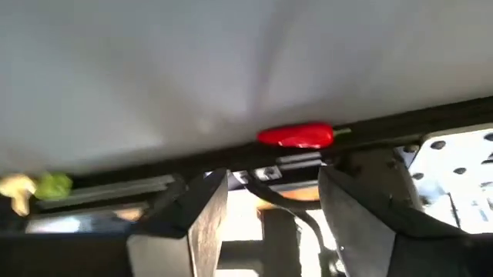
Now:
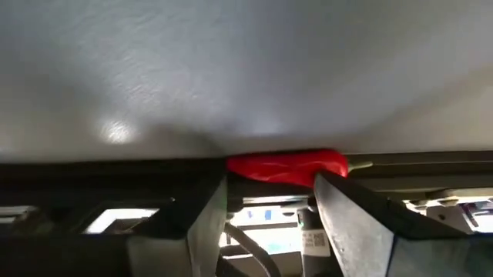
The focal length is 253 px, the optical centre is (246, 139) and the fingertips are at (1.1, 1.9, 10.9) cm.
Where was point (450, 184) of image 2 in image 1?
[425, 129]
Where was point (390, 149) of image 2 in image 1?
[373, 113]
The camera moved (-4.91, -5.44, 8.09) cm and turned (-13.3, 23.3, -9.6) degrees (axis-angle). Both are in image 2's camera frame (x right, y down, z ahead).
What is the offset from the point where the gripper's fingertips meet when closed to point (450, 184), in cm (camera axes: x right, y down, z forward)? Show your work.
Same point in image 1: (425, 129)
Lens distortion: small
With the camera's turn undone = (425, 129) rotated by (13.3, -23.3, 9.6) degrees = (306, 93)
Disparity in x = 306 - 450 = -144 px
Pixels from centre = 306 - 246 = 60 px
Depth = (focal length * move right - pixels from centre * move ahead) / disparity = (253 * (-4.91) - 60 * 8.09) / (-144) = (-1242.23 - 485.4) / (-144) = -1727.63 / (-144) = 12.0 cm
Right of the camera = (x - centre x) * depth / focal length = (450 - 246) * 12.0 / 253 = 9.7 cm
Down from the camera = (y - centre y) * depth / focal length = (184 - 139) * 12.0 / 253 = 2.1 cm
Offset = (right, down, depth) - fingertips = (9.7, 2.1, 12.0) - (1.1, 1.9, 10.9) = (8.6, 0.2, 1.1) cm
If I closed now, would that point be between the fingertips? no
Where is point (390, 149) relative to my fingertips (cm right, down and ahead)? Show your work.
Same point in image 1: (373, 113)
Lens distortion: small
With the camera's turn undone = (373, 113) rotated by (13.3, -23.3, 9.6) degrees = (271, 69)
Disparity in x = 271 - 390 = -119 px
Pixels from centre = 271 - 246 = 25 px
Depth = (focal length * move right - pixels from centre * move ahead) / disparity = (253 * (-4.91) - 25 * 8.09) / (-119) = (-1242.23 - 202.25) / (-119) = -1444.48 / (-119) = 12.1 cm
Right of the camera = (x - centre x) * depth / focal length = (390 - 246) * 12.1 / 253 = 6.9 cm
Down from the camera = (y - centre y) * depth / focal length = (149 - 139) * 12.1 / 253 = 0.5 cm
Offset = (right, down, depth) - fingertips = (6.9, 0.5, 12.1) - (1.1, 1.9, 10.9) = (5.8, -1.4, 1.2) cm
If I closed now, would that point be between the fingertips? no
